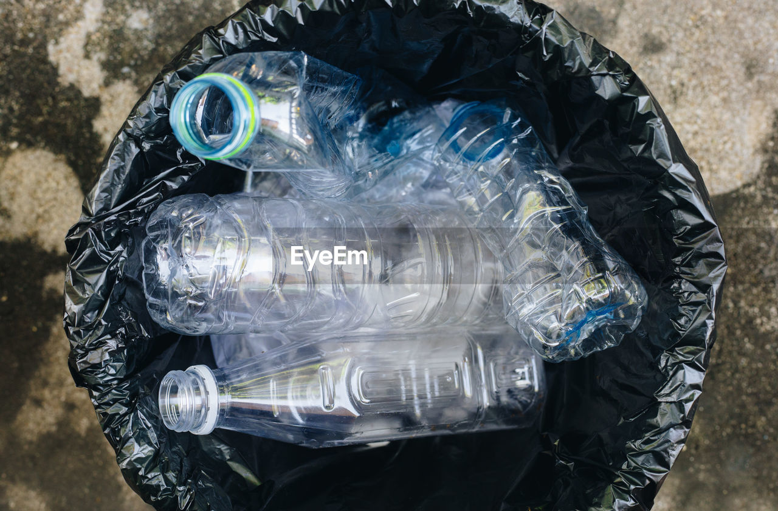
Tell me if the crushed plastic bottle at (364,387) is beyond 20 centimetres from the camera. Yep
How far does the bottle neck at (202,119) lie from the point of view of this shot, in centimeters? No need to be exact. 33 centimetres
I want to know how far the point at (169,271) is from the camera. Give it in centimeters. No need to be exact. 37 centimetres
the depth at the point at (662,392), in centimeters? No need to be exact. 35 centimetres
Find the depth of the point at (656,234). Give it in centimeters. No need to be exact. 37 centimetres
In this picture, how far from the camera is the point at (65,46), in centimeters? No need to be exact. 49 centimetres
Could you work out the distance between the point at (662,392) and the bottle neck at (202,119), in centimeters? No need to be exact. 25 centimetres
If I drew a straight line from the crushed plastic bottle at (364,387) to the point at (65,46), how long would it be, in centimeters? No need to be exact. 31 centimetres
